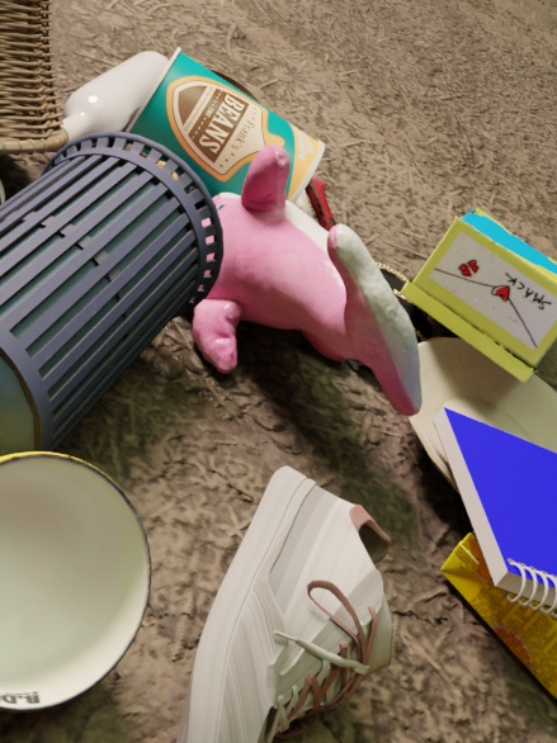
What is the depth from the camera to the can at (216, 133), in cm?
96.8
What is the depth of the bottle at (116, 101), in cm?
101.6
